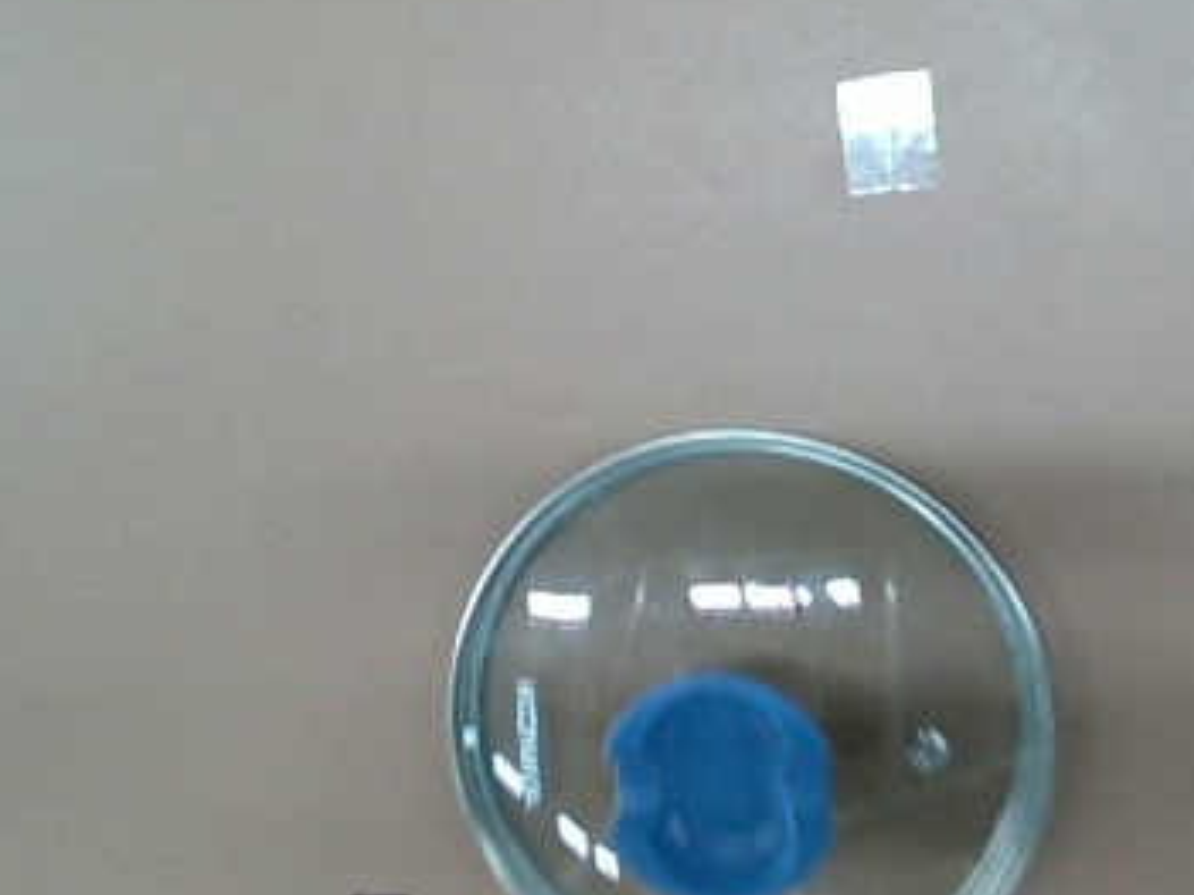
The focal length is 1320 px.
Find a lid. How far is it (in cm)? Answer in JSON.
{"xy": [756, 712], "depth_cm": 32.2}
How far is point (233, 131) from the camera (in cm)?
37.0
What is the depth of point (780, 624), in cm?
37.1
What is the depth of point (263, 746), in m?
0.394
